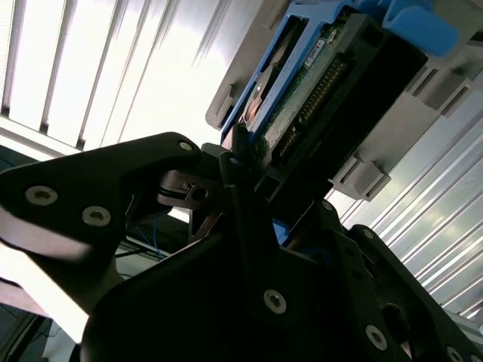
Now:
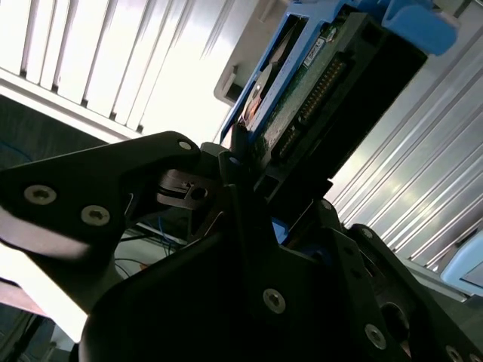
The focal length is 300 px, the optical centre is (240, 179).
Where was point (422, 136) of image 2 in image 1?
[469, 169]
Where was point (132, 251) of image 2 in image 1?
[128, 266]
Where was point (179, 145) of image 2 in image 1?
on the gripper
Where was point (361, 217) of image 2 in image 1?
hidden
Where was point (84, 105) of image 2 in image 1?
[45, 131]
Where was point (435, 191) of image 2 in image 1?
[479, 234]
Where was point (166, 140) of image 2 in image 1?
on the gripper
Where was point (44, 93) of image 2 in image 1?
out of view
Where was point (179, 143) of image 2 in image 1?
on the gripper
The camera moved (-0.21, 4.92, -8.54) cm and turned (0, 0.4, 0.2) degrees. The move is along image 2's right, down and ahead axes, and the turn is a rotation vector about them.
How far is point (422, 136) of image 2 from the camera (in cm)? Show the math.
Same point in image 1: (469, 169)
Lens distortion: small
With the camera's turn undone = (469, 169) rotated by (0, -0.4, -0.2) degrees = (466, 168)
Disparity in x = 466 - 422 = 44 px
Pixels from centre = 466 - 240 = 226 px
Depth = (focal length · move right - pixels from centre · move ahead) / disparity = (300 · (-0.21) - 226 · (-8.54)) / 44 = (-63 - (-1930.04)) / 44 = 1867.04 / 44 = 42.4 cm
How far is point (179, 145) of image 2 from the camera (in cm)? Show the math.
Same point in image 1: it moves with the camera, so can't triangulate
Depth by eye ≈ 11.0 cm
